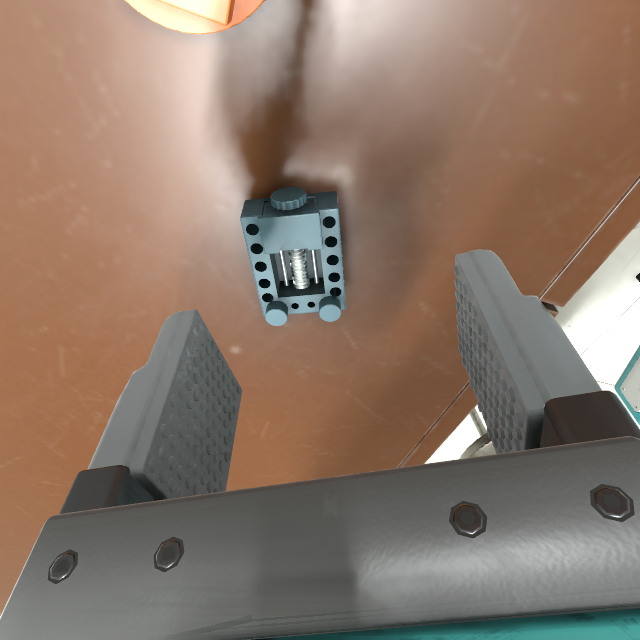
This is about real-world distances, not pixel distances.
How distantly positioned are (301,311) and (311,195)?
0.185ft

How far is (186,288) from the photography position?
0.226 metres

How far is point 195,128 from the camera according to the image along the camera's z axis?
175 mm

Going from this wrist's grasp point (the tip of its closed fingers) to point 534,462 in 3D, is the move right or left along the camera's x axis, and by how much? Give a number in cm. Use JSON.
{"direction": "right", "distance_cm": 2.6}

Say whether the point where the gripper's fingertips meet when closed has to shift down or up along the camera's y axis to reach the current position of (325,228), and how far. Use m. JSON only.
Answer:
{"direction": "up", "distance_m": 0.043}

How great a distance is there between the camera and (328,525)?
61mm

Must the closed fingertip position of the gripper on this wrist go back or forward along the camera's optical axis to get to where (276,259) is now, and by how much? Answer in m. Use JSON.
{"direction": "forward", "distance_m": 0.080}

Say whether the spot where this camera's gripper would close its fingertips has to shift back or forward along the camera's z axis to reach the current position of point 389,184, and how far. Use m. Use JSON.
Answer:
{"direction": "forward", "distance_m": 0.060}

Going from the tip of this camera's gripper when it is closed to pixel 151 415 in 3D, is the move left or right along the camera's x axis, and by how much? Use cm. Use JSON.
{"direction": "left", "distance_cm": 4.2}

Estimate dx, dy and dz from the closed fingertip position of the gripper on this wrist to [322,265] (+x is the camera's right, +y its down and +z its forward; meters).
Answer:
(-0.003, -0.028, 0.066)

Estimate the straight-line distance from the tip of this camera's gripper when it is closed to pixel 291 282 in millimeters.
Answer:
91

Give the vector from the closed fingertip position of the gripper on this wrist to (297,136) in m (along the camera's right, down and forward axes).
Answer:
(-0.014, -0.079, 0.046)

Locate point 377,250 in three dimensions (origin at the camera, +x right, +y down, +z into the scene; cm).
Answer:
(2.8, -3.4, 21.3)

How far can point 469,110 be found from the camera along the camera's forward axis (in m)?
0.172

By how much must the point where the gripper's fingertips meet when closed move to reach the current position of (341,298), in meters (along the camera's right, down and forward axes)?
(0.006, -0.014, 0.078)

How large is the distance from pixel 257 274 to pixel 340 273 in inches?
1.52

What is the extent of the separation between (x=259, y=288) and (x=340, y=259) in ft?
0.135

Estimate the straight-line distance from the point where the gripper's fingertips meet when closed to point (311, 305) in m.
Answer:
0.084

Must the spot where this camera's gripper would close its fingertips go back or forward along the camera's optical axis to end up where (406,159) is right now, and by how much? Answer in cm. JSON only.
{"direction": "forward", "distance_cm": 5.3}

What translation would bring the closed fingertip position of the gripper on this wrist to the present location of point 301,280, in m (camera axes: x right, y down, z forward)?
(-0.013, -0.022, 0.076)
